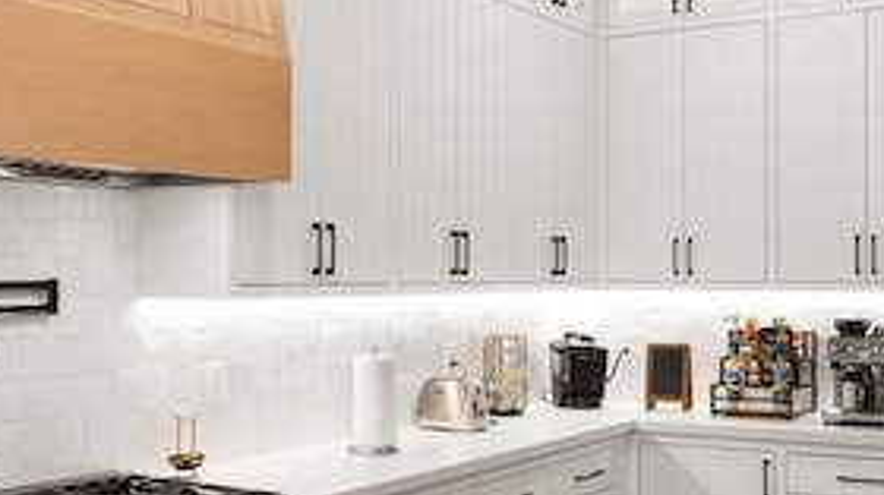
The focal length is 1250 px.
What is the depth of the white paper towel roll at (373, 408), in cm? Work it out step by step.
Edges: (374, 348), (374, 455)
Real size ≈ 32.3 cm
Size in pixels = 455 - 348 = 107 px
Depth = focal length · real size / size in pixels = 1250 · 32.3 / 107 = 377.3 cm
